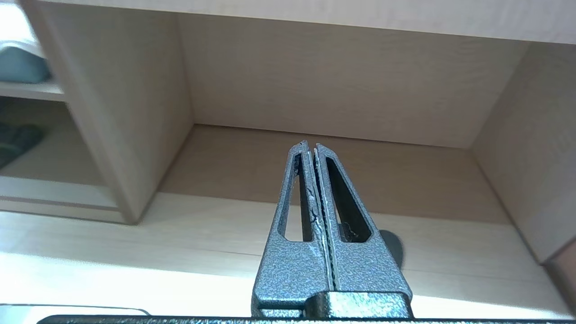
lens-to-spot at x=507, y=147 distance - 97.3 cm
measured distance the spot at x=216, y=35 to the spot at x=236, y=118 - 32.9 cm
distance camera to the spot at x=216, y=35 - 99.6 cm
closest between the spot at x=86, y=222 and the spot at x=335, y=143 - the spot at x=86, y=222
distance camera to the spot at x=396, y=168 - 109.5 cm
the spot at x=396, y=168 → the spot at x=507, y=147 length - 36.5 cm
